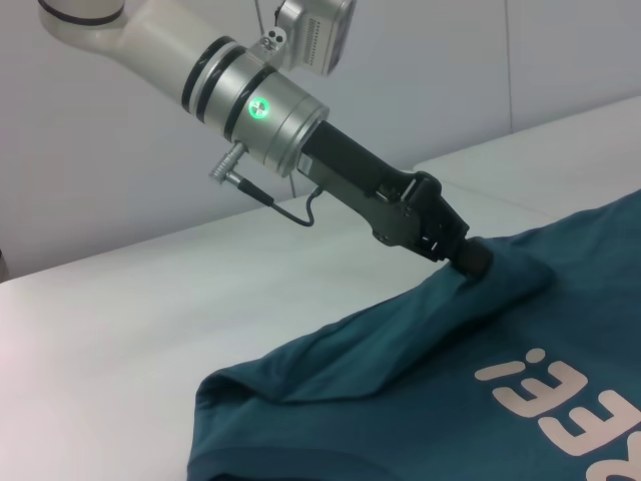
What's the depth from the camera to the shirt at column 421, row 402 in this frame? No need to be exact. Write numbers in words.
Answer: Forty centimetres.
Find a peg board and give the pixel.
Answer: Not in this picture.
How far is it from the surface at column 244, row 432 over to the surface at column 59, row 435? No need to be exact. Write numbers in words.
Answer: Fifteen centimetres.
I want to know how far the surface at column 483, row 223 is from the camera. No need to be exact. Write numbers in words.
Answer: Sixty-seven centimetres.
